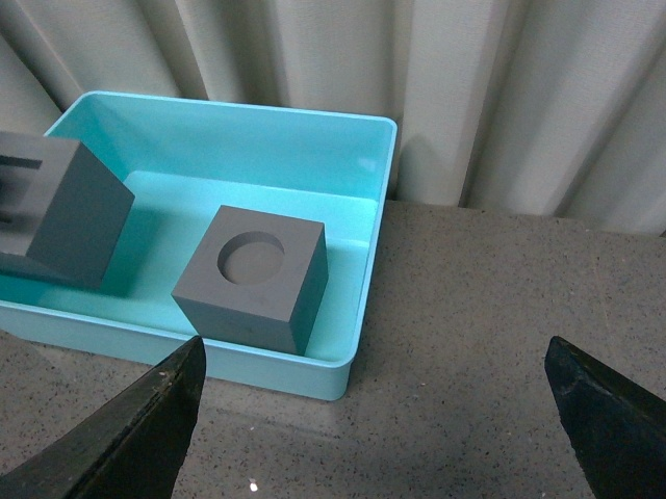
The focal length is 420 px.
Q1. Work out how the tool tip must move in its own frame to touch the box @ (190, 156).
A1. left 6.6 inches / down 2.6 inches / forward 14.7 inches

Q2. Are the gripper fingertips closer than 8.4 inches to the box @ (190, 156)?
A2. no

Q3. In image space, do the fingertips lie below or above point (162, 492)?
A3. above

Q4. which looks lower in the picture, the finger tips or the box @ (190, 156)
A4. the finger tips

